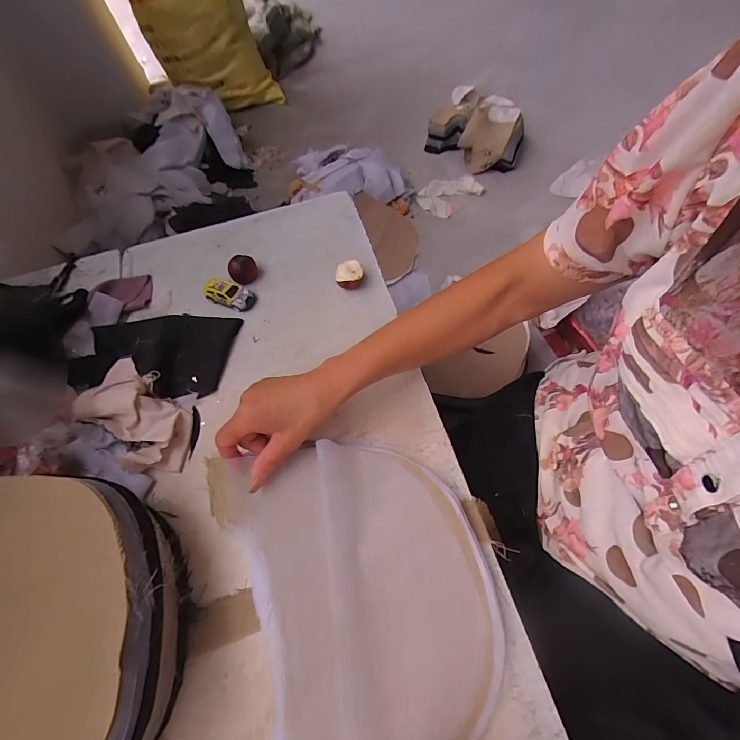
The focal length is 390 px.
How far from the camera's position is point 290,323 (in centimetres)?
48.0

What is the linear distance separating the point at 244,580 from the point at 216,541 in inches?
1.79

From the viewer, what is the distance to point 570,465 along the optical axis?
40.8 cm

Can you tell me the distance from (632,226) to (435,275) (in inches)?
31.11

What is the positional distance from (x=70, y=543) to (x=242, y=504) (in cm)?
16.9

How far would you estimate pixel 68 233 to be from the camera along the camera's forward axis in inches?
40.26

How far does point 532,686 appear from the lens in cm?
29.7

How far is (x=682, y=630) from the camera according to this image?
33.0 cm

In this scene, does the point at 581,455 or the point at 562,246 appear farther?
the point at 581,455

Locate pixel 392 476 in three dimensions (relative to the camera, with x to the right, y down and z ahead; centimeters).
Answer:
(2.1, 9.9, 36.5)

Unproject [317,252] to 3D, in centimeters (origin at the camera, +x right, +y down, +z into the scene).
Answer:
(-6.9, -15.5, 52.1)

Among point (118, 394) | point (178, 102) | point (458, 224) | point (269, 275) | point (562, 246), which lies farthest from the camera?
point (178, 102)

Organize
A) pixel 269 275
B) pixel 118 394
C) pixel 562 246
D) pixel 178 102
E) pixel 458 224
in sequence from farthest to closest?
pixel 178 102 > pixel 458 224 > pixel 269 275 > pixel 118 394 > pixel 562 246

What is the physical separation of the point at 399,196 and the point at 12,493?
3.503ft

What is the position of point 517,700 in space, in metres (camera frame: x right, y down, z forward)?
(0.110, 0.246, 0.293)

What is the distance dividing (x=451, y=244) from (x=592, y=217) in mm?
784

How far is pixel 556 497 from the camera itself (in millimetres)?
423

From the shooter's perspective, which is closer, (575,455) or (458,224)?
(575,455)

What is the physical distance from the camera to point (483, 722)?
0.286 metres

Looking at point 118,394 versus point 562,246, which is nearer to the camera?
point 562,246

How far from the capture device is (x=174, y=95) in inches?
45.84

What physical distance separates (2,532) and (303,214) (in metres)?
0.476

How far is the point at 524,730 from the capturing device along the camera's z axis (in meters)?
0.285
